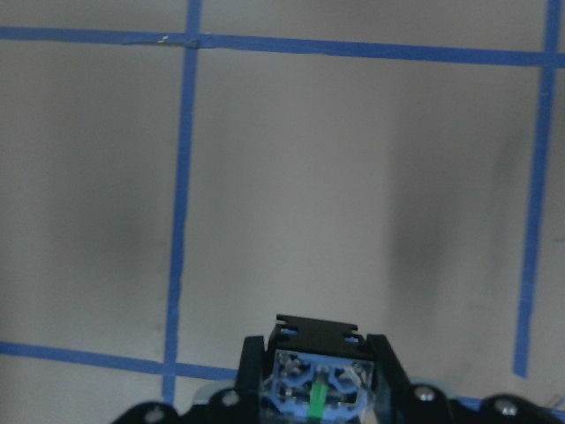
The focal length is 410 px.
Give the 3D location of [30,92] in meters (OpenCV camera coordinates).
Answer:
(-0.188, -0.090, 0.303)

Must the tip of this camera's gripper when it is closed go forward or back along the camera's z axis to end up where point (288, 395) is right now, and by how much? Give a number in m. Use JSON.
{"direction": "back", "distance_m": 0.024}

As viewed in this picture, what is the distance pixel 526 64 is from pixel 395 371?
0.24 metres

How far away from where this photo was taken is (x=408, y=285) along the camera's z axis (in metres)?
0.28

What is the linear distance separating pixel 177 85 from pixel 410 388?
0.829 ft

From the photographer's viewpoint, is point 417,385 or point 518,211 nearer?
point 417,385

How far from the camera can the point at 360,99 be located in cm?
28.2

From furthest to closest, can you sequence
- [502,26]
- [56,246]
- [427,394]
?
[56,246]
[502,26]
[427,394]

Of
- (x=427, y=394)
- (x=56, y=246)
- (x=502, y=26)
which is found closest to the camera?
(x=427, y=394)

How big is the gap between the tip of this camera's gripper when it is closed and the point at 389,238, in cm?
14.3

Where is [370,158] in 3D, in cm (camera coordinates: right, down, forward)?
(6.0, -3.8, 28.3)

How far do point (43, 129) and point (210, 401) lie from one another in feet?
0.89

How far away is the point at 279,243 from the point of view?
29.0cm

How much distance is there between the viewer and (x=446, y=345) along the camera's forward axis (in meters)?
0.28

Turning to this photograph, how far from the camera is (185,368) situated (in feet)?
0.98

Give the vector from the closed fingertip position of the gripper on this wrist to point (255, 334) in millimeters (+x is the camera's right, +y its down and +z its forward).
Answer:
(-32, 29, 133)

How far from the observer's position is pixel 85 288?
304 mm

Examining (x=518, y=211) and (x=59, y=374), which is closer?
(x=518, y=211)

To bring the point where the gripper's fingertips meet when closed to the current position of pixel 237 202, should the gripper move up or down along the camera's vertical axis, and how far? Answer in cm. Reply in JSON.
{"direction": "up", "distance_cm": 6.6}

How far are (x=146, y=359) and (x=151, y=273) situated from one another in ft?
0.21

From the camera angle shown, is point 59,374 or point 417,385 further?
point 59,374

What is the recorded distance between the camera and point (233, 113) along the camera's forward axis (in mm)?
290

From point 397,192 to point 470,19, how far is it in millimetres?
125

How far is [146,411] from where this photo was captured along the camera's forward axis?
104mm

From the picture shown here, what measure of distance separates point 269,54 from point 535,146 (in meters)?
0.19

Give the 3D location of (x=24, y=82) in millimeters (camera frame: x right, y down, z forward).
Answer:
(-193, -97, 303)

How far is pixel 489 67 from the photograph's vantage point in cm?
27.5
